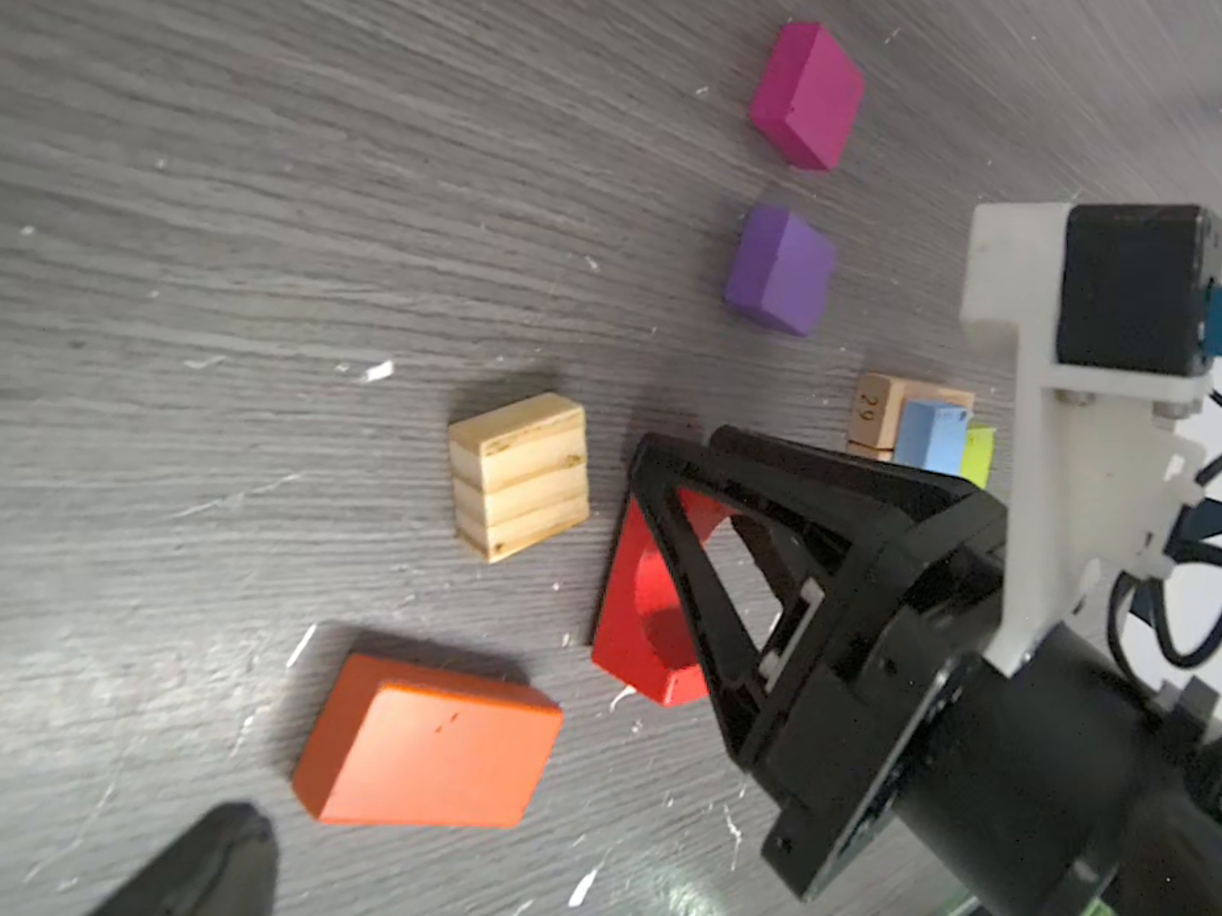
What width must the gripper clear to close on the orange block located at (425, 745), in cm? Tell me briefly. Looks like 3.4 centimetres.
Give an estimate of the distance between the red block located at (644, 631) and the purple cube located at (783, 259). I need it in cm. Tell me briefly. It's about 10.8 centimetres.
